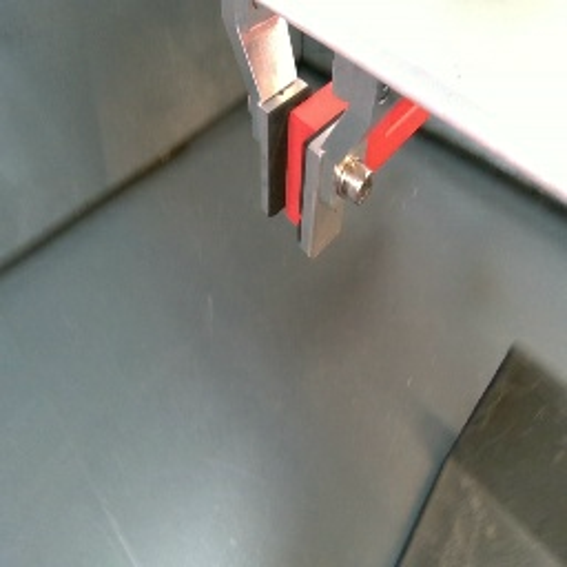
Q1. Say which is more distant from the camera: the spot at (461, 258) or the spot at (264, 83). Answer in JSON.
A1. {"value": "spot at (461, 258)"}

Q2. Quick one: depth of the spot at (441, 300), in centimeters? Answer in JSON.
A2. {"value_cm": 18.0}

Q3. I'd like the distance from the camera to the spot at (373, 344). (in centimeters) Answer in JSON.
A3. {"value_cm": 16.7}

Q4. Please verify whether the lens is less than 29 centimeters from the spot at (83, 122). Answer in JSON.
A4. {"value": true}

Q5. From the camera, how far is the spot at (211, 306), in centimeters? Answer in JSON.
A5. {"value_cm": 17.7}

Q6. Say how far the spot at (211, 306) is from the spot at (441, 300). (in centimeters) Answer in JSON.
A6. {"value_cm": 11.9}

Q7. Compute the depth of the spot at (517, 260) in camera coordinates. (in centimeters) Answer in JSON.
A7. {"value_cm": 19.3}

